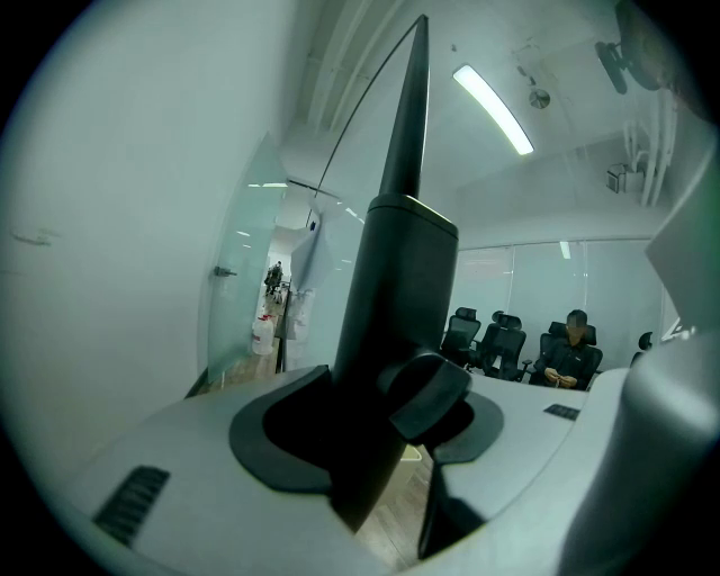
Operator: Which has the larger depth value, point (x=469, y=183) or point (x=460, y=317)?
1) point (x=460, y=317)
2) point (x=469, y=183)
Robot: 2)
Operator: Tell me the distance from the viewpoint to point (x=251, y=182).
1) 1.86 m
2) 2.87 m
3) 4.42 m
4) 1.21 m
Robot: 4)
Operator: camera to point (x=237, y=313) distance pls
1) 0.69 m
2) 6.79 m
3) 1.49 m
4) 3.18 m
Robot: 3)
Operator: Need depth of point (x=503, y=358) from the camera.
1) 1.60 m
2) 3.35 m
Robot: 1)
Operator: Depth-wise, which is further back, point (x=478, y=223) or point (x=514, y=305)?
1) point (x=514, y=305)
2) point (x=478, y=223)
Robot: 2)
